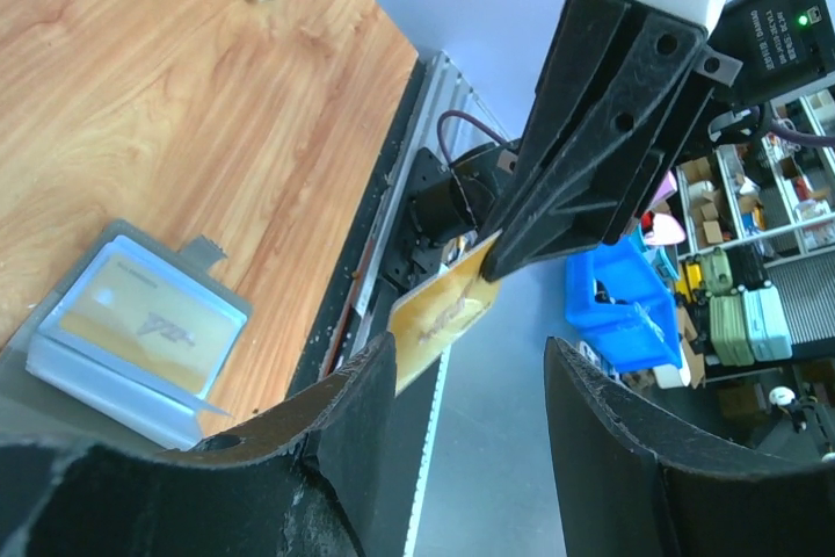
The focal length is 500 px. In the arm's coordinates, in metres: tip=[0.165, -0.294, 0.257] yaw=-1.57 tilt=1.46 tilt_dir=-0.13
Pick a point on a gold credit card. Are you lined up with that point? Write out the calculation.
Gold credit card: at (438, 310)
Going straight down, the gripper lands at: (140, 445)
Error right in the picture ≈ 0.013 m
Error up in the picture ≈ 0.023 m
Picture right, in the arm's axes = (cos(yaw), sin(yaw)) = (cos(-1.57), sin(-1.57)) = (0.001, -1.000)
Picture up, in the arm's axes = (-sin(yaw), cos(yaw)) = (1.000, 0.001)
Move = error right · picture right + error up · picture up = 0.013 · (0.001, -1.000) + 0.023 · (1.000, 0.001) = (0.023, -0.013) m
New position = tip + move = (0.165, -0.294) + (0.023, -0.013) = (0.188, -0.307) m
Length of the move = √(0.023² + (-0.013)²) = 0.026 m
Lined up (within 0.02 m)? 0.026 ≥ 0.02, so no
